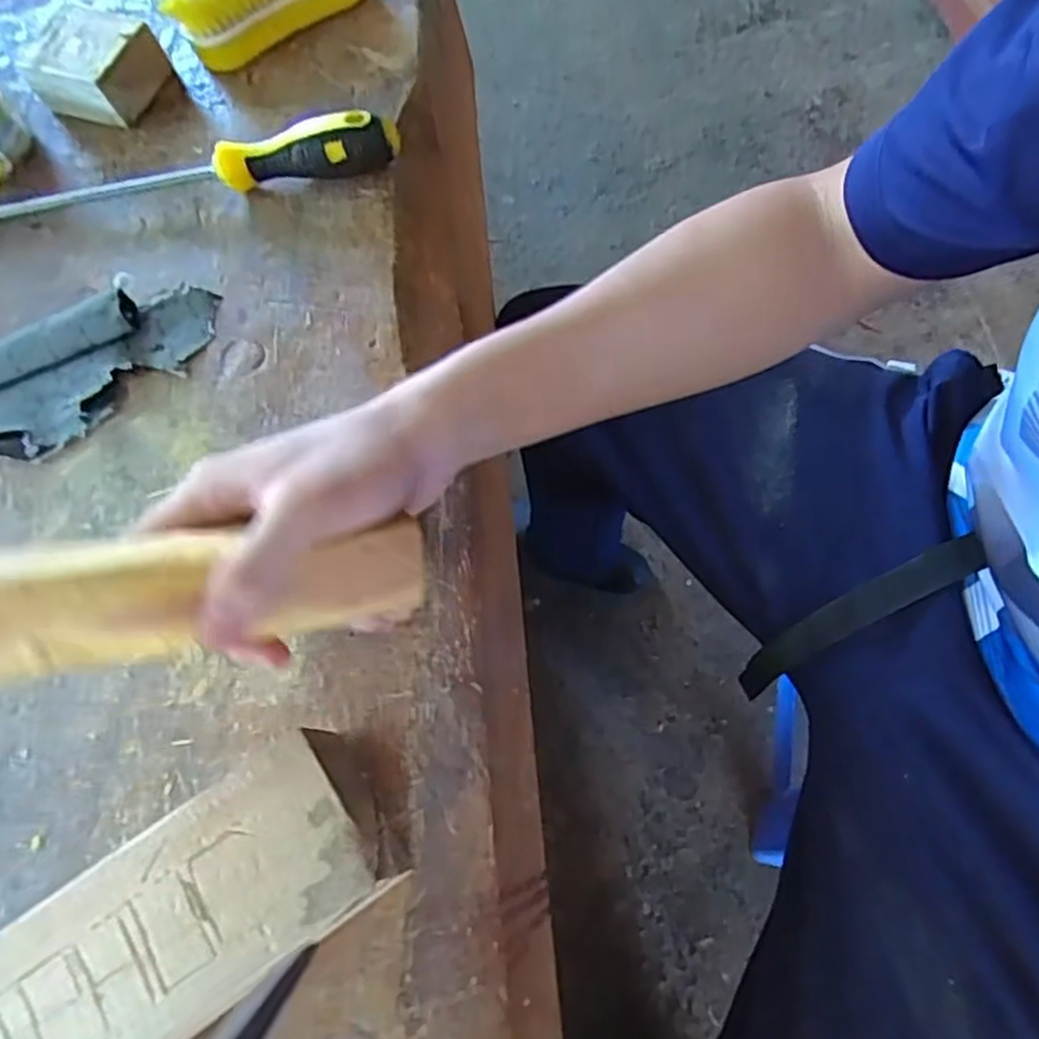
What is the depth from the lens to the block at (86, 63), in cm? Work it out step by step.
Edges: (18, 65), (171, 65)
True span across the view ≈ 9.8 cm
Apparent span = 171 − 18 = 153 px
Focal length ≈ 730 px
Distance = focal length × true span ÷ apparent span = 730 × 9.8 ÷ 153 = 46.8 cm
